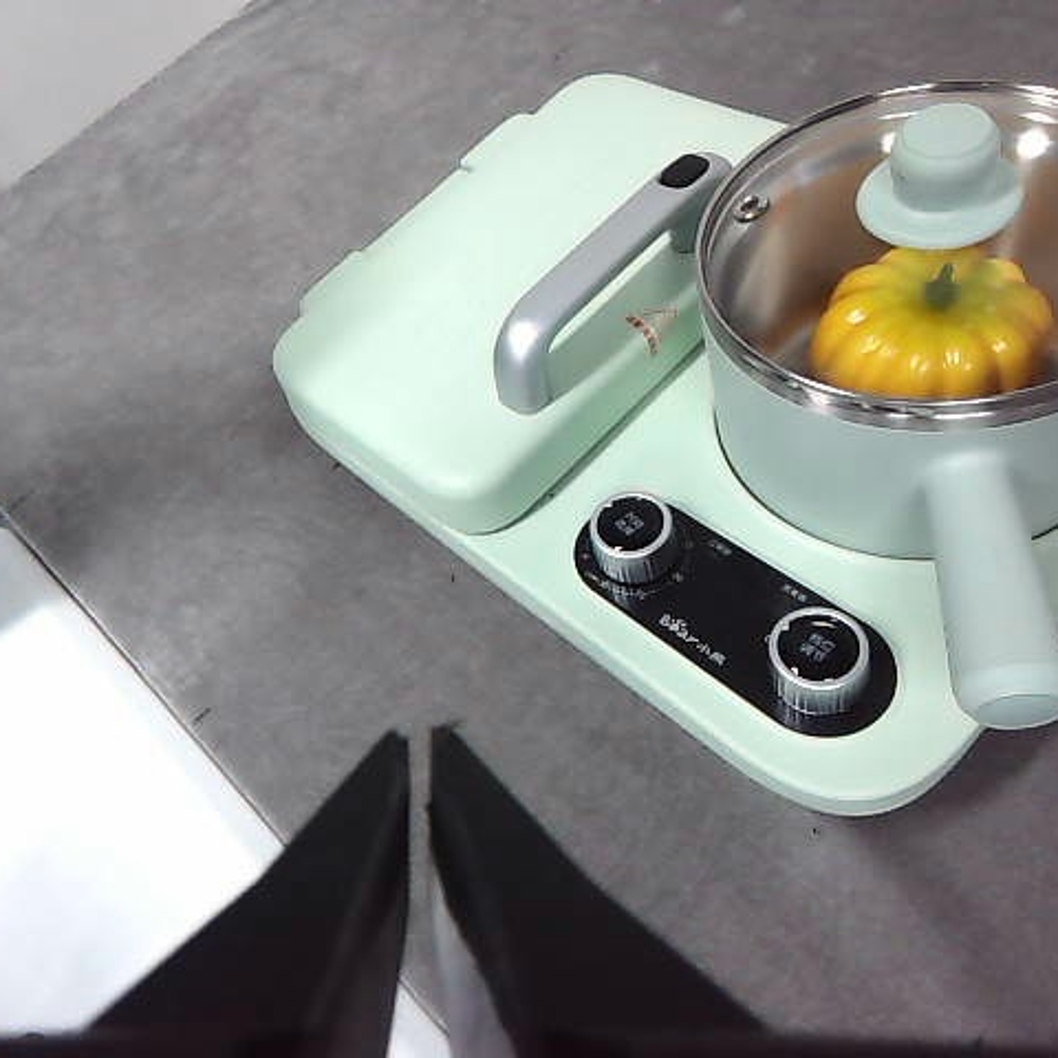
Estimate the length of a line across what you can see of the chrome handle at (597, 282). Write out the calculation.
True span: about 13.4 cm
Opposite edges: (497, 391), (715, 156)
Apparent span = sqrt((715 - 497)^2 + (391 - 156)^2) = 321 px
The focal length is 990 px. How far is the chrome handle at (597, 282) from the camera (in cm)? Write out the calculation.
Distance = focal length * true span / apparent span = 990 * 13.4 / 321 = 41.3 cm
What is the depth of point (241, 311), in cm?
66.3
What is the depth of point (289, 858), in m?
0.09
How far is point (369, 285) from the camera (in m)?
0.50
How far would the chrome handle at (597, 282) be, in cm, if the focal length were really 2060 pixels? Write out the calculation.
Distance = focal length * true span / apparent span = 2060 * 13.4 / 321 = 86.0 cm
